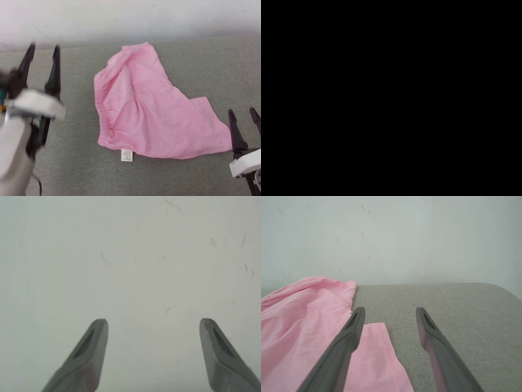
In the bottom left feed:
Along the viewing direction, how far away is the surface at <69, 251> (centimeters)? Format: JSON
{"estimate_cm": 40.9}
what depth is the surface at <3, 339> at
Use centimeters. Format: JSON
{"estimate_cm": 44.9}
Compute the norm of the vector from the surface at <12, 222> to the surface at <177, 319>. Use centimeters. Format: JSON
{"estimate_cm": 33.1}
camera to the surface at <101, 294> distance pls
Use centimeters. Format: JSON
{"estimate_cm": 43.9}
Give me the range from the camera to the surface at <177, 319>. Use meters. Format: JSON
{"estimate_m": 0.471}
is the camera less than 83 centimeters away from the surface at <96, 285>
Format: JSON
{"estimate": true}
